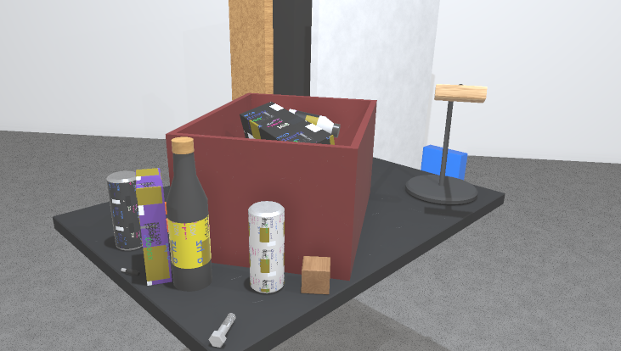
Q: how far away is the bottle @ x=188, y=221 from the camera in this shot
[1] 483 cm [2] 67 cm [3] 129 cm [4] 250 cm
A: 2
Q: Does the bolt @ x=222, y=332 appear deeper in the image than the spot at pixel x=178, y=280?
[1] No [2] Yes
A: 1
Q: How far apart are the box @ x=153, y=225 and the bolt @ x=222, y=332 in real space, point to point?
[1] 40 cm [2] 20 cm
A: 2
Q: Guess how far the box @ x=153, y=225 is from the lens.
[1] 16 cm [2] 69 cm [3] 34 cm [4] 8 cm
A: 2
